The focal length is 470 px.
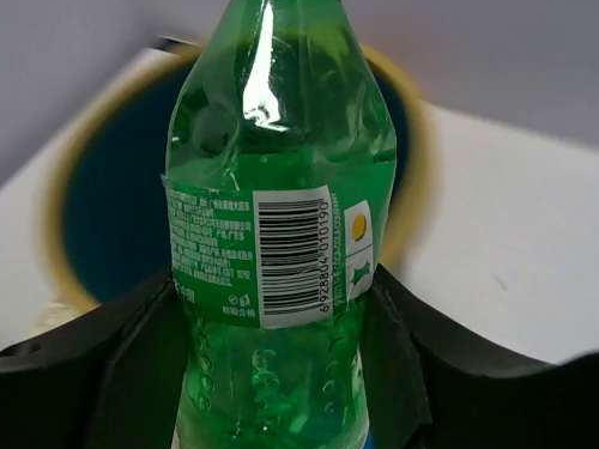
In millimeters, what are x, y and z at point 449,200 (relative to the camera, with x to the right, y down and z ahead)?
(174, -28, 544)

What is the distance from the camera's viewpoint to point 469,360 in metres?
0.069

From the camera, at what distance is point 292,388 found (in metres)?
0.111

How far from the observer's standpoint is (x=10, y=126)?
0.765 metres

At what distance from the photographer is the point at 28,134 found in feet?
2.605

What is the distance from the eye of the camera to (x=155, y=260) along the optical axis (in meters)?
0.407

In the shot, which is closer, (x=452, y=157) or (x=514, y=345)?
(x=514, y=345)

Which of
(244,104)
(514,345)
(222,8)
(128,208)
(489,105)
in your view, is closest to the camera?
(244,104)

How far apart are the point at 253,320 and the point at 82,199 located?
0.287 metres

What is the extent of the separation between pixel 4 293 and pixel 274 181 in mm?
647

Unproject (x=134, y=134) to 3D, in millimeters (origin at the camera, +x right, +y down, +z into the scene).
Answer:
(-135, -74, 380)

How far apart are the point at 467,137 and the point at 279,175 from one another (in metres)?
0.547

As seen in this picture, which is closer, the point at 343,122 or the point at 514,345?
the point at 343,122

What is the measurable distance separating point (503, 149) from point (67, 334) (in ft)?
1.880

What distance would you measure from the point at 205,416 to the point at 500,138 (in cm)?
55.3

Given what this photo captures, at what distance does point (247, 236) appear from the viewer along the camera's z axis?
0.097 metres

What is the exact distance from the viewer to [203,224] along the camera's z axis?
0.101 metres

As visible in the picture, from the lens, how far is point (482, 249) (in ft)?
1.653

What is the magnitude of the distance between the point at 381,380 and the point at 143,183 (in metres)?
0.337

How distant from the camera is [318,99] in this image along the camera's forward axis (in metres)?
0.096

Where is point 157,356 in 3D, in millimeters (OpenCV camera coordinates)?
(-31, 29, 102)

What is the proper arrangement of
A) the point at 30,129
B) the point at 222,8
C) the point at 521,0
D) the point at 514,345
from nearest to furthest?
the point at 514,345 < the point at 521,0 < the point at 222,8 < the point at 30,129

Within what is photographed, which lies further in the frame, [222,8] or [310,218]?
[222,8]
